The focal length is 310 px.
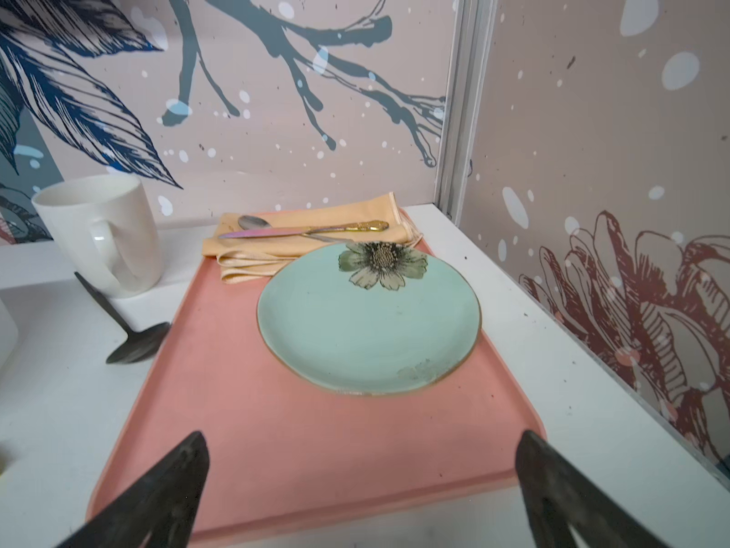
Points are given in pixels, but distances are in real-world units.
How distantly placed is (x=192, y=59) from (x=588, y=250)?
0.519 m

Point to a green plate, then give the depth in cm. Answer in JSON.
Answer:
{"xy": [367, 328], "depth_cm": 27.7}

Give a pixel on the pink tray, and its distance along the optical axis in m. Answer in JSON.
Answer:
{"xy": [305, 456], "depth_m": 0.196}

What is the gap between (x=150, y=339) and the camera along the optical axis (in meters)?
0.257

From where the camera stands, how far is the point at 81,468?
191mm

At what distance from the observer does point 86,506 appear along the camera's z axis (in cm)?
17.5

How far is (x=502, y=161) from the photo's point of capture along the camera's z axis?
0.428m

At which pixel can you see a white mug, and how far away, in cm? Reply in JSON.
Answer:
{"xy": [101, 232], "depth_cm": 24.9}

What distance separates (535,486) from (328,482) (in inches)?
5.32

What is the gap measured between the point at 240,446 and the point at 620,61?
0.415 meters

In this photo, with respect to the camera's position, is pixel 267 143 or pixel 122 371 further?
pixel 267 143

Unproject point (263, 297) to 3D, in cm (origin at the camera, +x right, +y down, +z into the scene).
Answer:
(-9.3, 2.0, 28.2)

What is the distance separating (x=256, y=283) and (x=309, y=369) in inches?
5.79

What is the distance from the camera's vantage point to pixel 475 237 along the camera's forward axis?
51.7 centimetres

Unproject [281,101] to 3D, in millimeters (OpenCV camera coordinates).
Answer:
(-120, -232, 438)

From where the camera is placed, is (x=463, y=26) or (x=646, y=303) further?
(x=463, y=26)

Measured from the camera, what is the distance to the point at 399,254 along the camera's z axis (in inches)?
14.00

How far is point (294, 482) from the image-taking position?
184 mm

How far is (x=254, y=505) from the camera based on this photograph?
0.175 metres

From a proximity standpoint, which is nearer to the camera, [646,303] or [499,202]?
[646,303]
